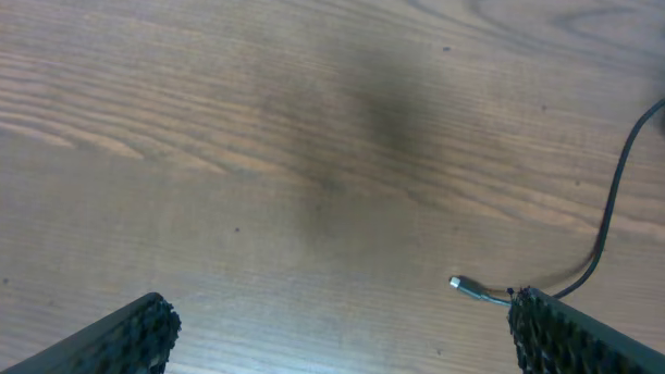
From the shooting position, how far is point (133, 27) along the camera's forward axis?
352mm

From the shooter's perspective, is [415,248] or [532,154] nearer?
[415,248]

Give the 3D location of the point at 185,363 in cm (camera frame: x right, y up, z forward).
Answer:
(-11.4, -13.8, 27.6)

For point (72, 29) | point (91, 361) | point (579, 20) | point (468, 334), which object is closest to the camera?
point (91, 361)

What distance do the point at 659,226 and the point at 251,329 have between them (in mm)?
397

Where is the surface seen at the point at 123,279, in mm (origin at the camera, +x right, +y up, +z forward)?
(-170, -76, 289)

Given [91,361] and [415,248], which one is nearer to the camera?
[91,361]

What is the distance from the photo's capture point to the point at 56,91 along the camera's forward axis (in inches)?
12.91

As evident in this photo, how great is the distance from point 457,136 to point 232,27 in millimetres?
252

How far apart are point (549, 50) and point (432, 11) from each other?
0.137m

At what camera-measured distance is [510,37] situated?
38.5 cm

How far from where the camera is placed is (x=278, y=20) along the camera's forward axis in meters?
0.367

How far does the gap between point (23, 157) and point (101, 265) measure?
12.1 cm

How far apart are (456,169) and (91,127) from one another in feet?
1.110

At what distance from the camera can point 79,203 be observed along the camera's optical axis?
0.992 feet

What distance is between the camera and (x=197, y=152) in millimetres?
322

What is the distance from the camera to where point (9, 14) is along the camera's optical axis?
34.6 cm

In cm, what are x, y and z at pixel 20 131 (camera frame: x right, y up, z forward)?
(-27.5, 4.9, 31.5)

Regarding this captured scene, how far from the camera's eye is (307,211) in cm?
31.6

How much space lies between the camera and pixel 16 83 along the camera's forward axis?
327 mm

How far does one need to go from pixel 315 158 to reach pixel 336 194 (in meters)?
0.040

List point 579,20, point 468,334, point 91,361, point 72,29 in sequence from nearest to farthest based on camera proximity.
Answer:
point 91,361
point 468,334
point 72,29
point 579,20
